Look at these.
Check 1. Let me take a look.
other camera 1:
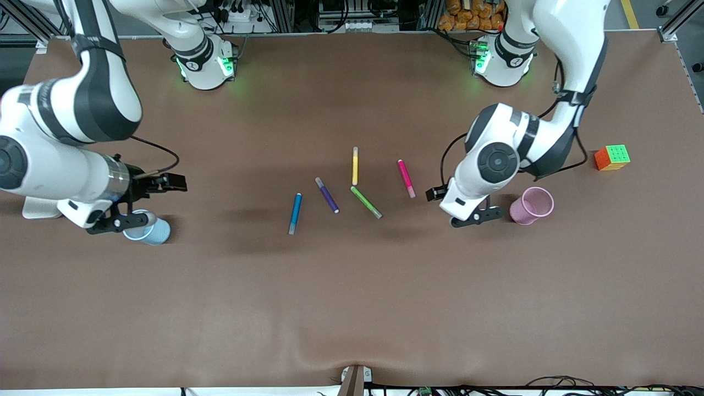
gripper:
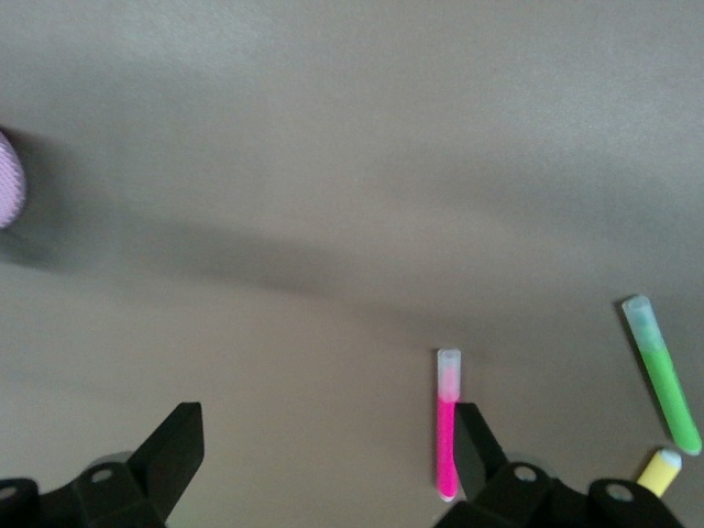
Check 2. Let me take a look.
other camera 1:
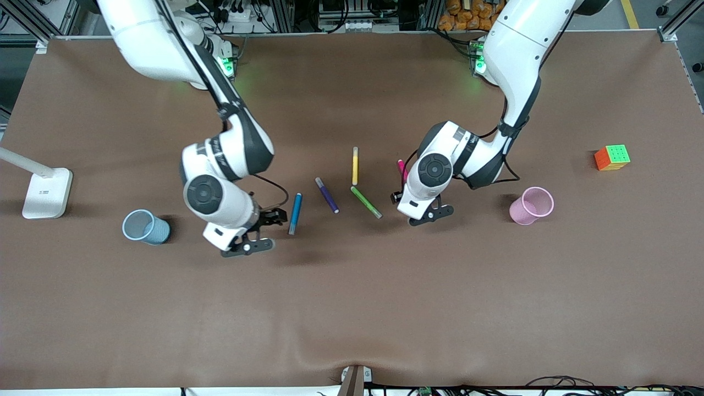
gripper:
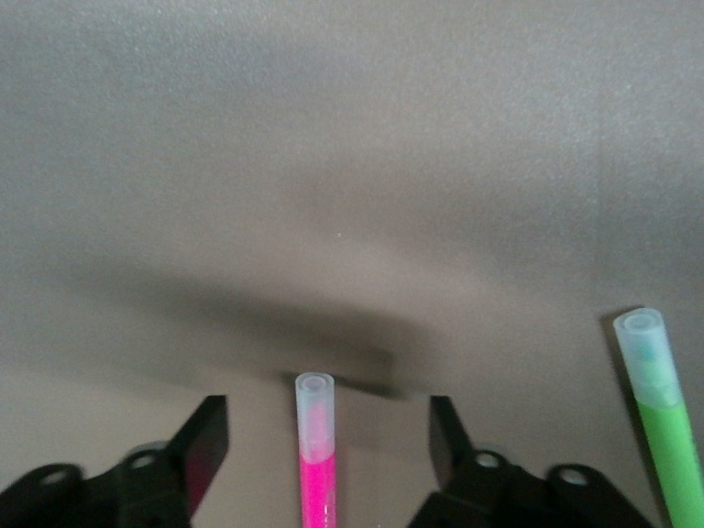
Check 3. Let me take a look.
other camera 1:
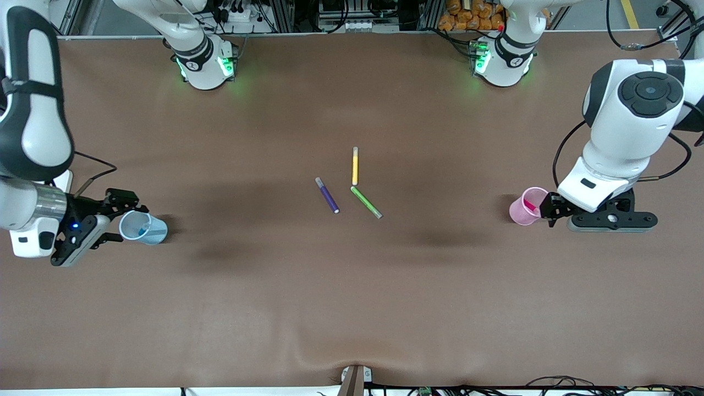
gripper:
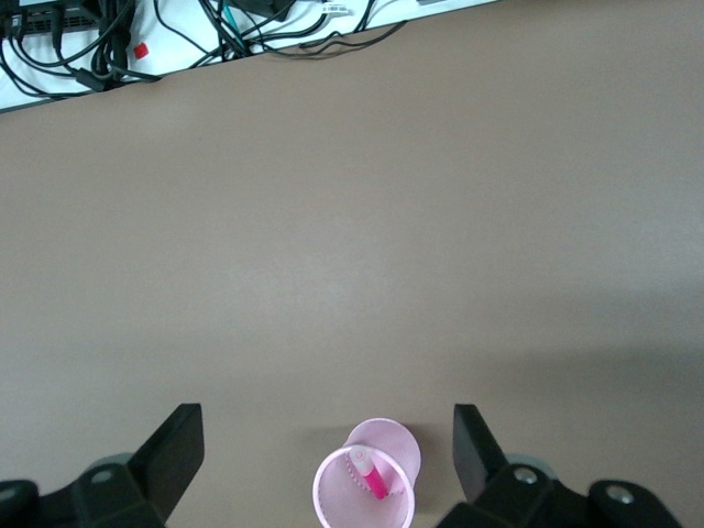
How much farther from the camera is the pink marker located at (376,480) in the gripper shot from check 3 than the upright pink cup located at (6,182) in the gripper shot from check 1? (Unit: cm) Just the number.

16.1

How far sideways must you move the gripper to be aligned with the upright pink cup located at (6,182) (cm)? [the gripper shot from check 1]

left 20.5

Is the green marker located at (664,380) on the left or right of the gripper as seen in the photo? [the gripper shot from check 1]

right

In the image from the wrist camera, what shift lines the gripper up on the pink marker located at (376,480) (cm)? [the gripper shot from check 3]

right 3.1; down 17.1

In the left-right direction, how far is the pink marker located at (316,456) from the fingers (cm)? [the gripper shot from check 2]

left 0.6

